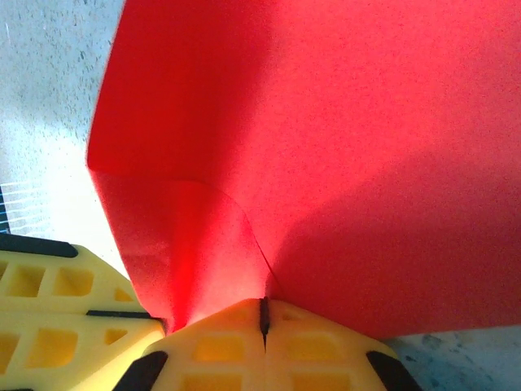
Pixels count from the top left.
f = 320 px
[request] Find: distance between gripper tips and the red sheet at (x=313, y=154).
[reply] Close to 0.051 meters.
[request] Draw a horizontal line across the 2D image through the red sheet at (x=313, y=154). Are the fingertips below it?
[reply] Yes.
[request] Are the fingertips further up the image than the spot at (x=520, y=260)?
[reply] No.
